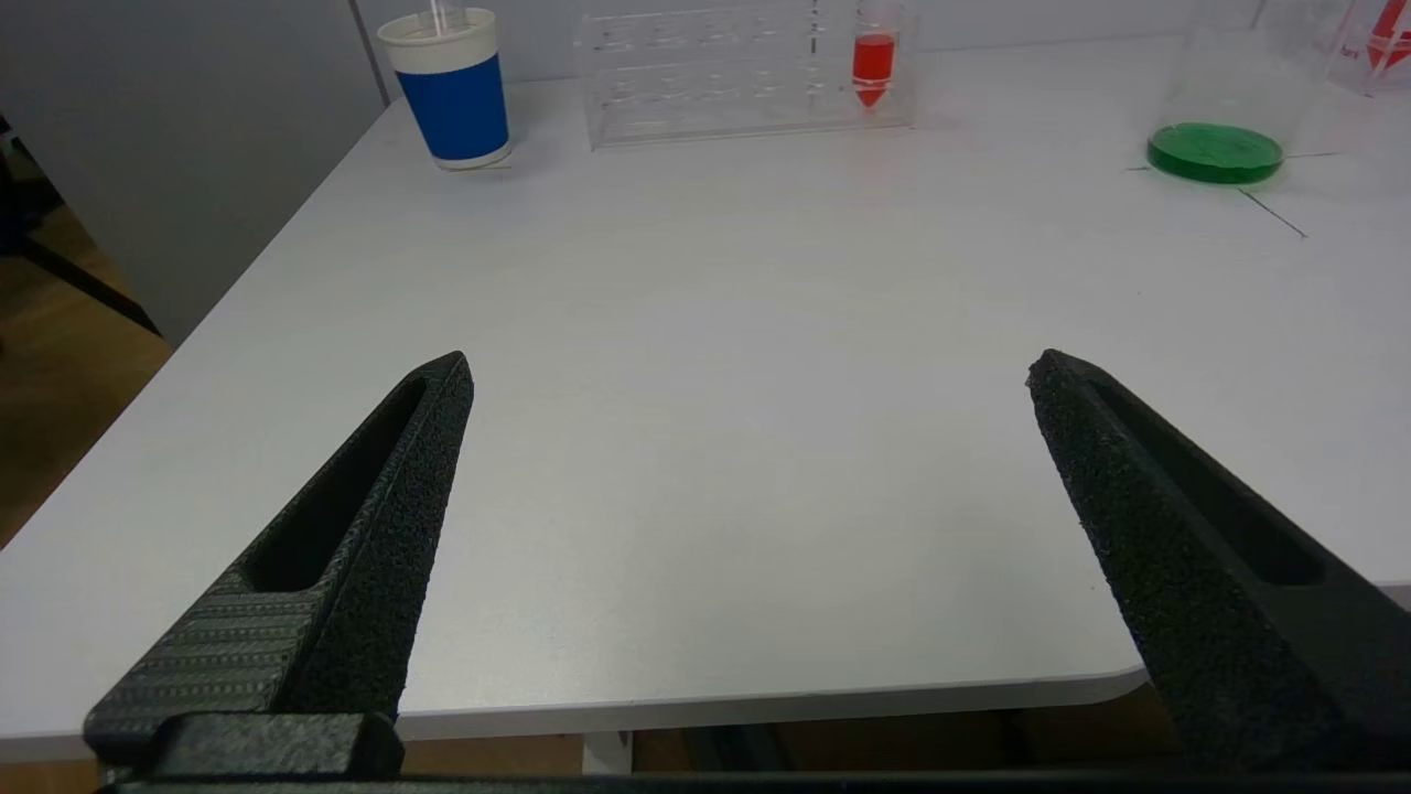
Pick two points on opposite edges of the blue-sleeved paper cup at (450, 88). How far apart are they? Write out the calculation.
Actual size ≈ 6.6 cm
Edges: (405, 94), (501, 82)
Size in the image = √((501 - 405)² + (94 - 82)²) = 97 px
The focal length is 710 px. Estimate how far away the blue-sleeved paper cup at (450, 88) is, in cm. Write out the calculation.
Depth = focal length · actual size / size in the image = 710 · 6.6 / 97 = 48.3 cm
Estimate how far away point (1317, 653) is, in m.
0.065
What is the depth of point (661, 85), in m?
0.585
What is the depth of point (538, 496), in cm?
28.0
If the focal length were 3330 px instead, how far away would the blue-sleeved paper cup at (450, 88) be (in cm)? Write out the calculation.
Depth = focal length · actual size / size in the image = 3330 · 6.6 / 97 = 226.6 cm
